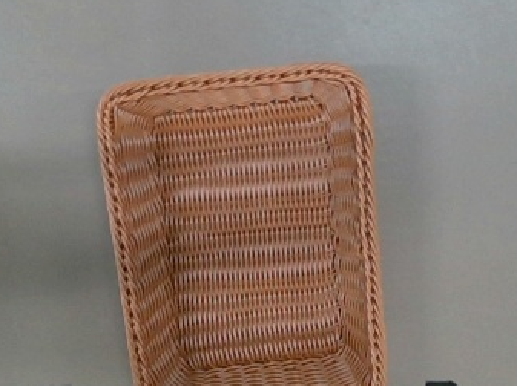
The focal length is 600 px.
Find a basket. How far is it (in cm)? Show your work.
Location: (237, 172)
Endpoints: (116, 258), (376, 236)
Size in the image = √((376 − 116)² + (258 − 236)²) = 261 px
Physical size ≈ 24.1 cm
Depth = focal length × physical size ÷ size in the image = 600 × 24.1 ÷ 261 = 55.4 cm
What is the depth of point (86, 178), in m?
0.60
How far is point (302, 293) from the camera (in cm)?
60.9
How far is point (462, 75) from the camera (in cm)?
57.2
